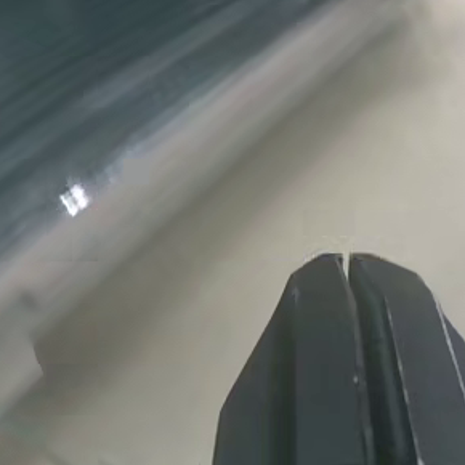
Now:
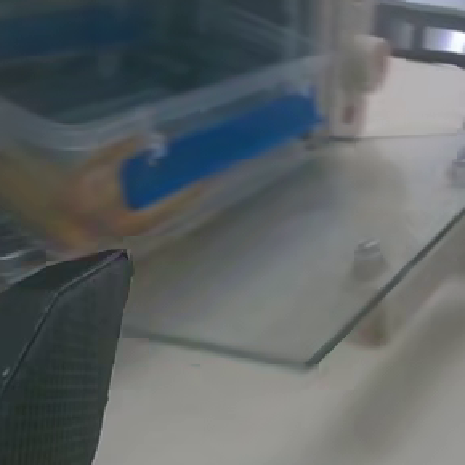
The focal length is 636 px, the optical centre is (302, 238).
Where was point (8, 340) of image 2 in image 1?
on the gripper
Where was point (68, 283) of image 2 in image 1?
on the gripper
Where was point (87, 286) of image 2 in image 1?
on the gripper
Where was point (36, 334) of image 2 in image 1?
on the gripper
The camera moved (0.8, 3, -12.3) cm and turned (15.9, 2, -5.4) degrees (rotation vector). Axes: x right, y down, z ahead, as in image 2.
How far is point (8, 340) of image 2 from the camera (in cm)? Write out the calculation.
Match in image 1: it moves with the camera, so can't triangulate
Depth ~ 6.7 cm
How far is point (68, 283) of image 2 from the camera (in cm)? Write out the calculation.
Match in image 1: it moves with the camera, so can't triangulate
Depth ~ 7.9 cm
